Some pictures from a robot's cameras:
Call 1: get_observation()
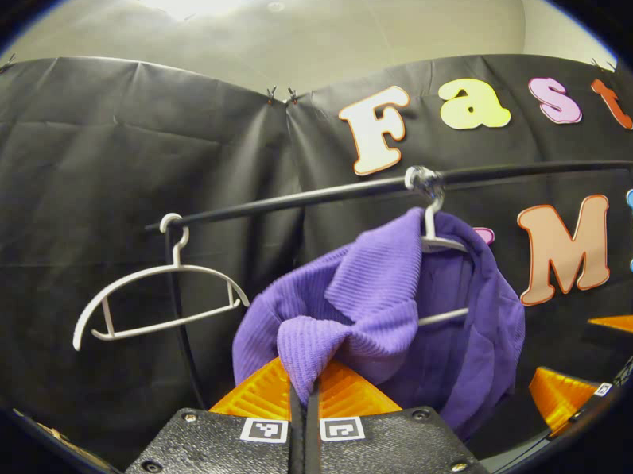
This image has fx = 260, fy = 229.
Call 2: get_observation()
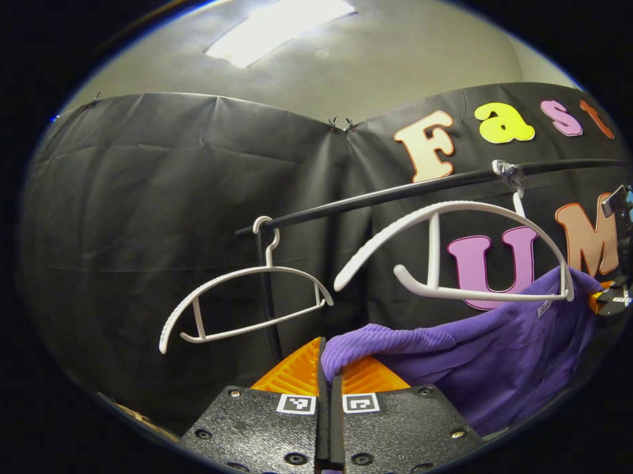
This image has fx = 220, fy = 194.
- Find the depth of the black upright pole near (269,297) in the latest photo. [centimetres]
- approximately 30.4 cm
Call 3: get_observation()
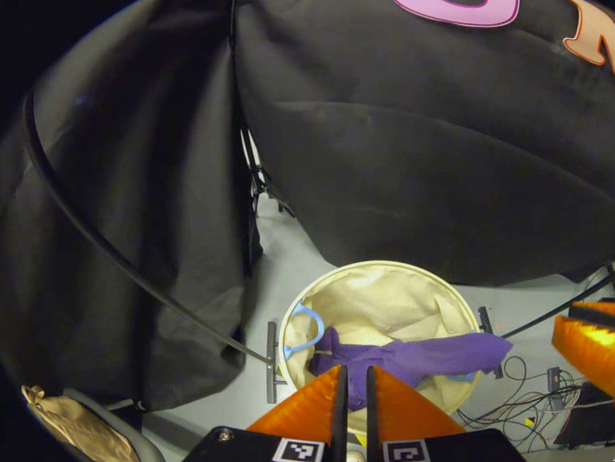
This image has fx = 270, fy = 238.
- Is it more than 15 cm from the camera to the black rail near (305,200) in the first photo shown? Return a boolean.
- true
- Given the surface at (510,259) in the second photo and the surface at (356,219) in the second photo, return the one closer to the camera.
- the surface at (510,259) in the second photo
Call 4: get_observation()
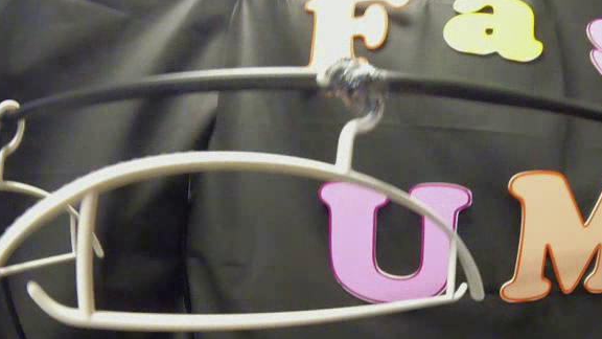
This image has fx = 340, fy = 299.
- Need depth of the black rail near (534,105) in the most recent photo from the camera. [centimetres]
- approximately 21.1 cm
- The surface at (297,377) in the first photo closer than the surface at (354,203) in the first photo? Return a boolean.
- true
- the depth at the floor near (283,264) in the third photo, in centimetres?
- approximately 88.8 cm
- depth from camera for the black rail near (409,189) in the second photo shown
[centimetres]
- approximately 22.4 cm
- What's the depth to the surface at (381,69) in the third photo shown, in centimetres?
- approximately 42.9 cm
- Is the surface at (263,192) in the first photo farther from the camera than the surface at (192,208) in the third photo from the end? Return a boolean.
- true
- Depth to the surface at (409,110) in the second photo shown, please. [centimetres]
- approximately 73.4 cm
